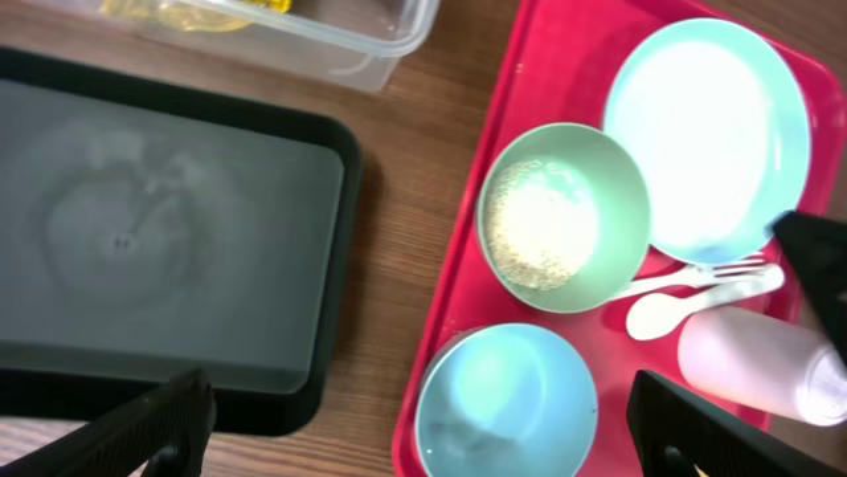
(1) If the spoon located at column 659, row 310 switched sides relative to the gripper, would it end up on the camera's left?
Solution: yes
(2) Suppose a half-photo thumbnail must exclude the spoon located at column 659, row 310. Which half, left or right, should it show?
Solution: left
